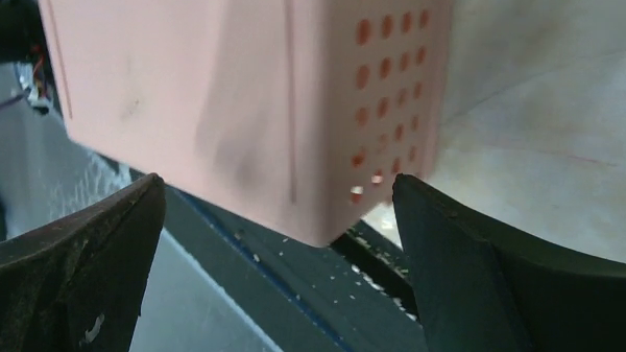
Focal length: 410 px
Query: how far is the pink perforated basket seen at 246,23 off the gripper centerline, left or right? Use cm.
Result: left: 1.1 centimetres
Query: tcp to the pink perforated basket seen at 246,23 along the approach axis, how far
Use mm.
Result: 30 millimetres
